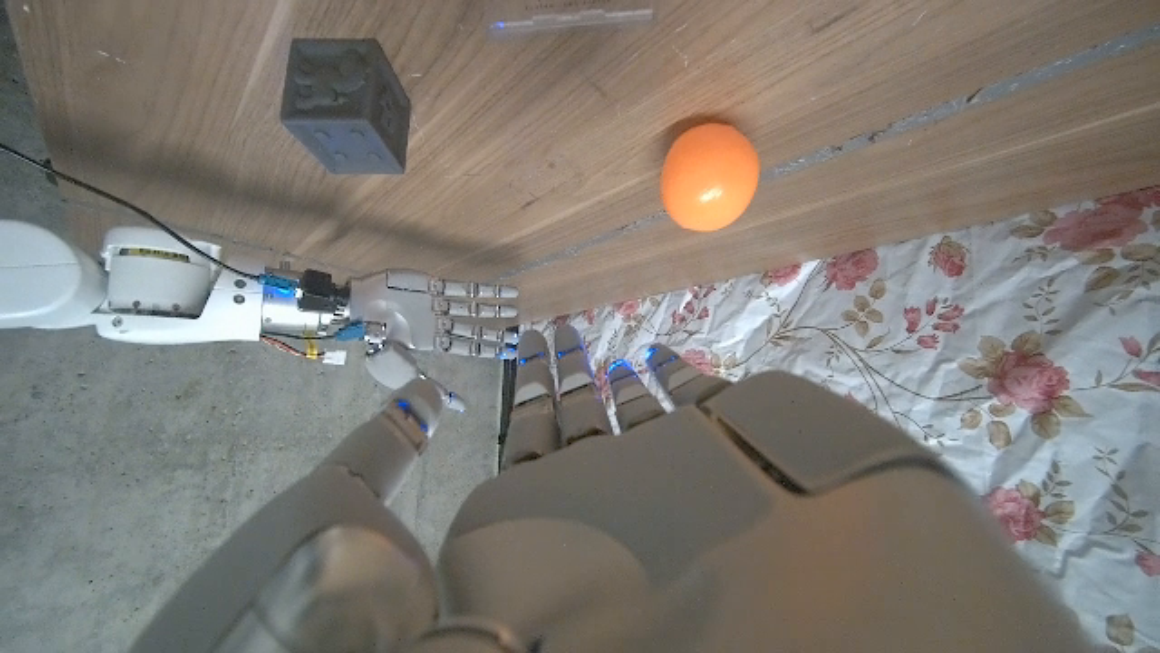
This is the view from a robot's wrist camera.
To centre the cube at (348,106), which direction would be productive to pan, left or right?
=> left
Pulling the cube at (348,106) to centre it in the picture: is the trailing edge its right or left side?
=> left
